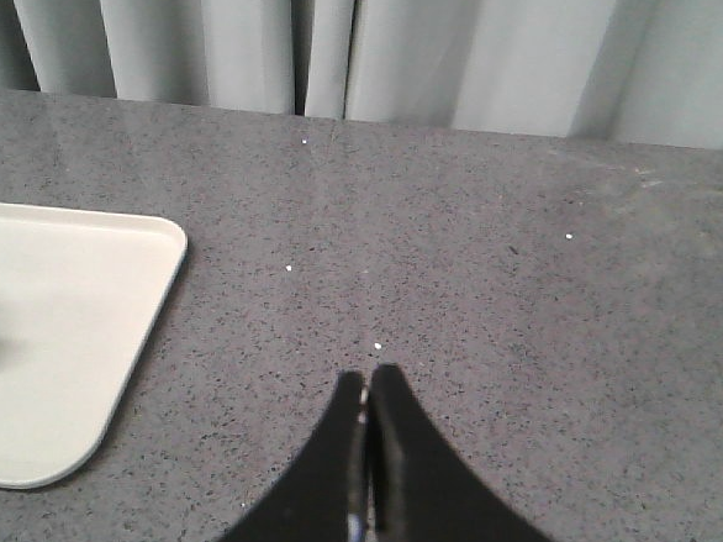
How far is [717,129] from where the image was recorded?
0.627 metres

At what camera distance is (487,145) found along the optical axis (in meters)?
0.612

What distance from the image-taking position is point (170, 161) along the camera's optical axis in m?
0.559

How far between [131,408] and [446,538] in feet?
1.115

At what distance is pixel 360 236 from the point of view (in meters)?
0.495

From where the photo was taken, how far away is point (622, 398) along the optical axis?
391mm

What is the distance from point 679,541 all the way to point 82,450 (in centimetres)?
32.3

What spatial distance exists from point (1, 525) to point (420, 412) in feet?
1.011

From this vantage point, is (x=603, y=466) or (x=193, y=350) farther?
(x=193, y=350)

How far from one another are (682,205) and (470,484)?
559 millimetres

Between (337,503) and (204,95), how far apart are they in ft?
2.158

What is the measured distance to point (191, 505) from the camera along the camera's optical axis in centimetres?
32.6

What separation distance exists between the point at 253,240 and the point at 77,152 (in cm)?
20.8

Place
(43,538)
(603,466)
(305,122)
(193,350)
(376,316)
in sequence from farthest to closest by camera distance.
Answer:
(305,122) > (376,316) > (193,350) > (603,466) > (43,538)

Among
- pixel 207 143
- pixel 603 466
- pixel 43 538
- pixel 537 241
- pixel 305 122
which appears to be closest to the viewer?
pixel 43 538

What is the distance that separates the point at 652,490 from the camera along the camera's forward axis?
0.346 m

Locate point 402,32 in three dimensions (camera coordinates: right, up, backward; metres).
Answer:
(0.040, 0.229, -0.577)

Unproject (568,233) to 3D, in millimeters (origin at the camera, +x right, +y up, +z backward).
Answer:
(175, 31, -513)

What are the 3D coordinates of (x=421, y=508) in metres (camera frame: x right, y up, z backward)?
(0.007, -0.027, -0.070)

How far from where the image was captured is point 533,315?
440 mm

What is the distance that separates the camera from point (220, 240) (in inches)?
19.03

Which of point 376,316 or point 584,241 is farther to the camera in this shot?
point 584,241

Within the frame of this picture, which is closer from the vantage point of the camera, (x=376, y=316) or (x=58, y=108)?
(x=376, y=316)
